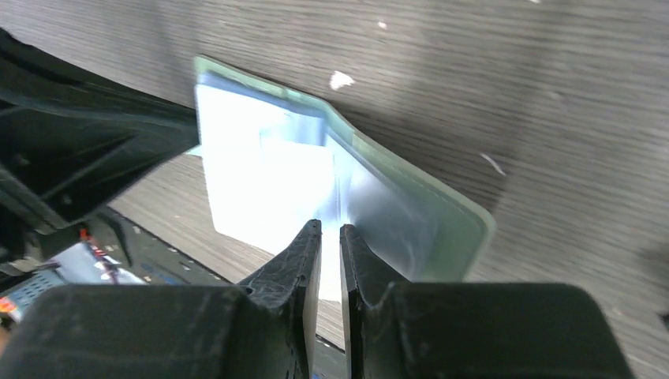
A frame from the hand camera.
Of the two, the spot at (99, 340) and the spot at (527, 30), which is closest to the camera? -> The spot at (99, 340).
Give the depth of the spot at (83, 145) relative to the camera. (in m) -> 0.15 metres.
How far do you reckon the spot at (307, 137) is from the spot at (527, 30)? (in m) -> 0.09 metres.
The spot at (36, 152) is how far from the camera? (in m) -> 0.14 metres.
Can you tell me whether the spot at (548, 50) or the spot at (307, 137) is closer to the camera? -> The spot at (548, 50).
